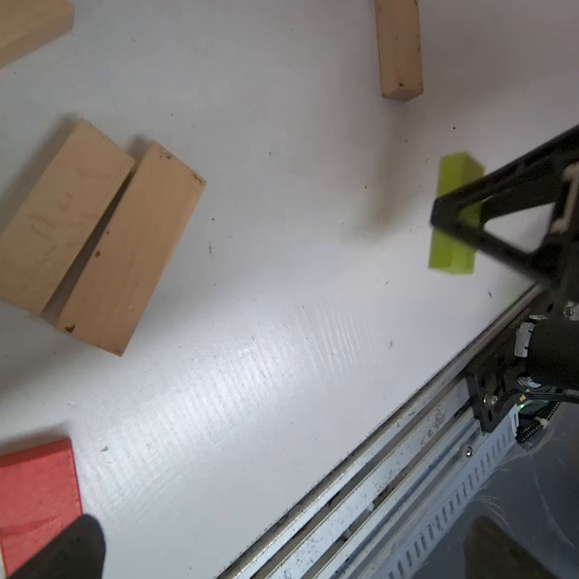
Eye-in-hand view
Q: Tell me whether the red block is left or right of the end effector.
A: Left
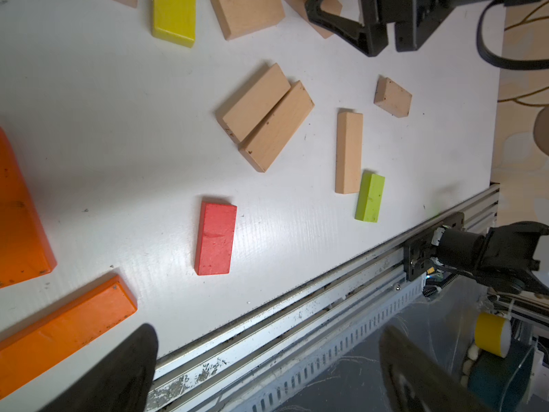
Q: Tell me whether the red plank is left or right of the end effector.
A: Left
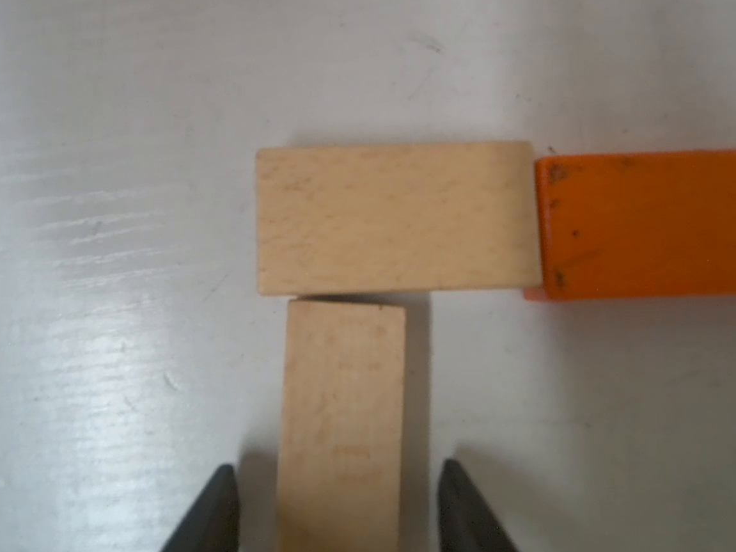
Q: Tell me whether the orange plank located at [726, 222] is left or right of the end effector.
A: Right
